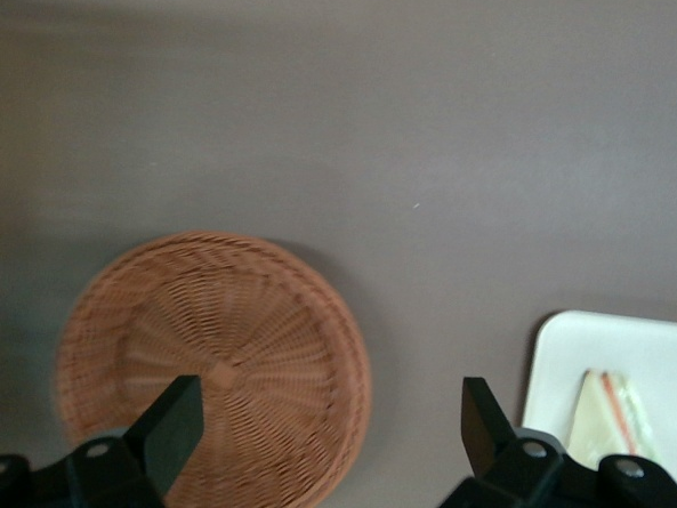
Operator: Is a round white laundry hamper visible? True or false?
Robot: False
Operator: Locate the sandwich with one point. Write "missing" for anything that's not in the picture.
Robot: (610,418)
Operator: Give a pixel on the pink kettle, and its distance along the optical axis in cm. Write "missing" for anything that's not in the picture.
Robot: missing
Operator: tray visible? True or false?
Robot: True
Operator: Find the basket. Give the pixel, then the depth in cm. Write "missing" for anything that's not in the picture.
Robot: (217,348), 44.2 centimetres
